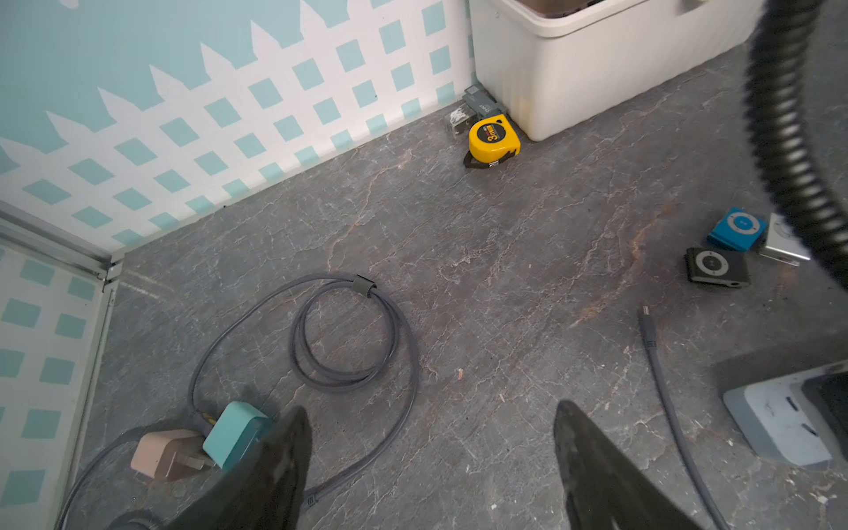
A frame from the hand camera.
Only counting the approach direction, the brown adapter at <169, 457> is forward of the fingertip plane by 3.4 inches.
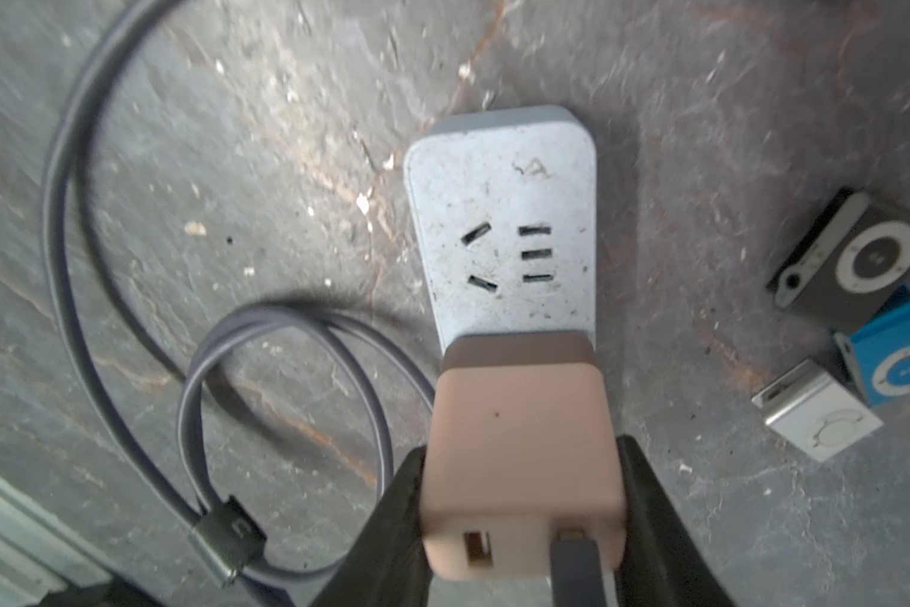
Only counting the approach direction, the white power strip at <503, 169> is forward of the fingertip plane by 1.0 inches.
